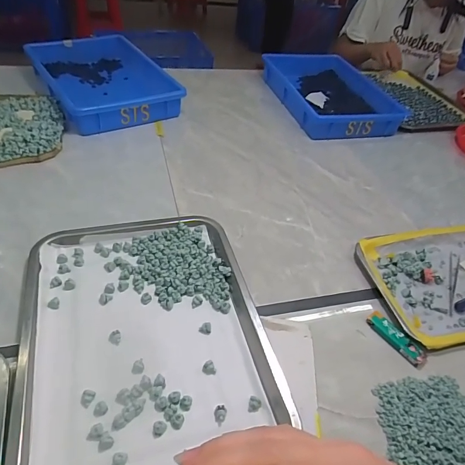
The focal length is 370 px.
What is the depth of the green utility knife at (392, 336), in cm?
46.3
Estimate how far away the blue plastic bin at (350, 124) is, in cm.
98.6
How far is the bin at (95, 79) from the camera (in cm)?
89.0
